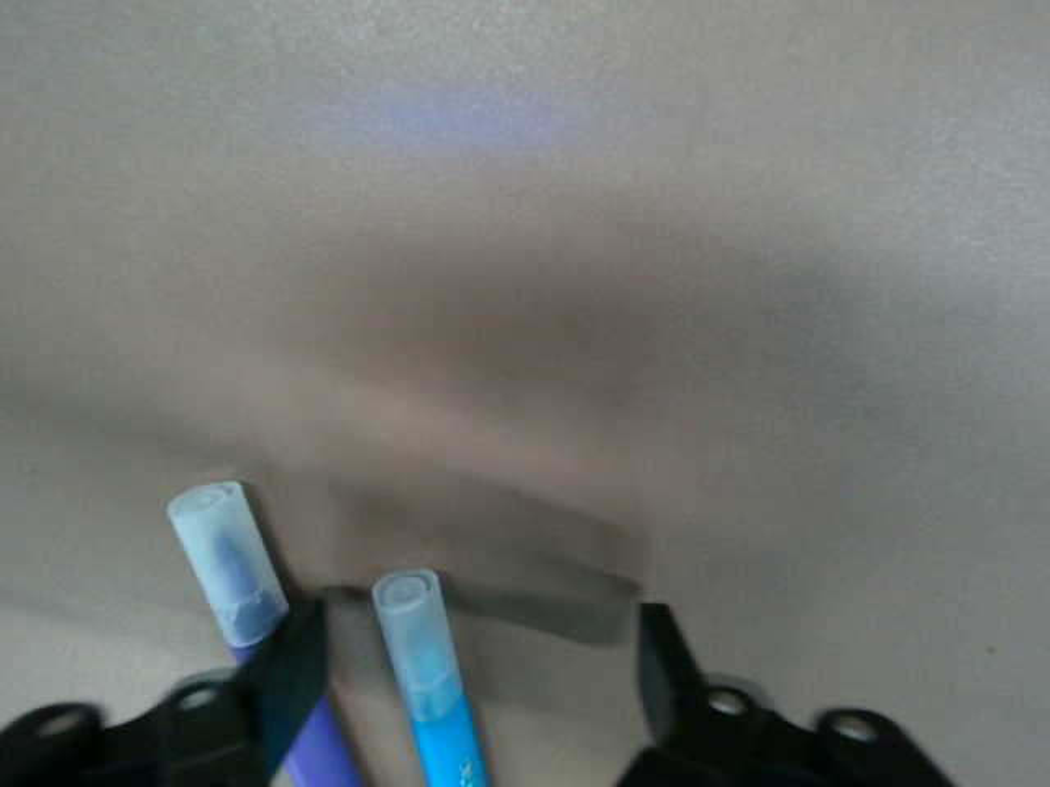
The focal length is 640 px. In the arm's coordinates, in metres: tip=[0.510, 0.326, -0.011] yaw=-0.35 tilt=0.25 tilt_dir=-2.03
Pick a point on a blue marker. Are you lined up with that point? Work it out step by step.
Blue marker: at (410, 605)
Spot straight below the gripper: (487, 627)
Gap right in the image ≈ -0.016 m
Gap up in the image ≈ 0.015 m
Image right, in the arm's axes = (cos(yaw), sin(yaw)) = (cos(-0.35), sin(-0.35)) = (0.939, -0.343)
Image up, in the arm's axes = (-sin(yaw), cos(yaw)) = (0.343, 0.939)
Move = gap right × image right + gap up × image up = -0.016 × (0.939, -0.343) + 0.015 × (0.343, 0.939) = (-0.010, 0.020) m
Goal = tip + move = (0.510, 0.326) + (-0.010, 0.020) = (0.500, 0.346) m
Distance to move = √((-0.010)² + 0.020²) = 0.022 m
Lined up (within 0.02 m)? 0.022 ≥ 0.02, so no
